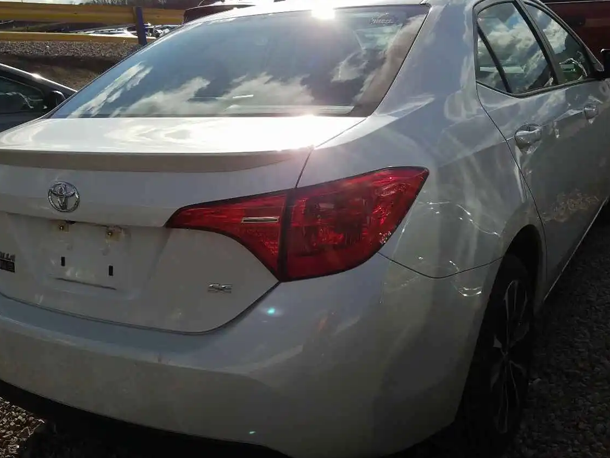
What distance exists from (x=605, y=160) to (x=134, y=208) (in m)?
3.03

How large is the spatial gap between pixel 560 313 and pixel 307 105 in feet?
6.82

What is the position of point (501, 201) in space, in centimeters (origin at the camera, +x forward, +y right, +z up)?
(215, 62, 9)

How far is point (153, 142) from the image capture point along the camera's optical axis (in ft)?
6.04

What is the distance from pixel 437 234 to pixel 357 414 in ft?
1.69

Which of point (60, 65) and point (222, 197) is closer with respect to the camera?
point (222, 197)

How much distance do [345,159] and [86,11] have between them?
14334 mm

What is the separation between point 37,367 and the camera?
192cm

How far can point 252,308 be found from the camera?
1.65m

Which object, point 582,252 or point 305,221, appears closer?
point 305,221

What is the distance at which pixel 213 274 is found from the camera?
1.69m

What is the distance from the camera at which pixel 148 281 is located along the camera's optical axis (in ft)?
5.77

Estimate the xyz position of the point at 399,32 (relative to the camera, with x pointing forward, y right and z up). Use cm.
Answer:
(234, 33, 68)

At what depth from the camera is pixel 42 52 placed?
1385 cm

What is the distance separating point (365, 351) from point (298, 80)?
39.9 inches

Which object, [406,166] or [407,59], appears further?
[407,59]

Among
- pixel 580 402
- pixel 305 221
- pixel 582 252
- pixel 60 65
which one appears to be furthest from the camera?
pixel 60 65

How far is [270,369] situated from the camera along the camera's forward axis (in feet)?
5.34

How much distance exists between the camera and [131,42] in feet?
50.5

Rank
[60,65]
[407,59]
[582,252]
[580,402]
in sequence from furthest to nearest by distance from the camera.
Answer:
[60,65] > [582,252] > [580,402] > [407,59]

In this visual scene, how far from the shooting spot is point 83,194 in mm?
1786

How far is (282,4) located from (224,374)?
1.82m

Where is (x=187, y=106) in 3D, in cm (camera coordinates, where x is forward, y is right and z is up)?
(228, -40, 42)
